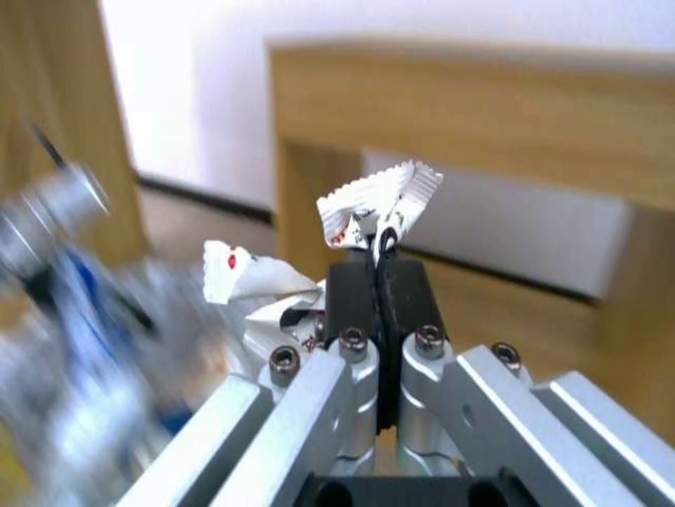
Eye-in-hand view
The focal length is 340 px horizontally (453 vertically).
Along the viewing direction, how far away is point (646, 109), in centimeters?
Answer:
33.5 cm from the camera.
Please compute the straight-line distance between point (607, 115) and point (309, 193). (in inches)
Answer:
About 15.3 in.
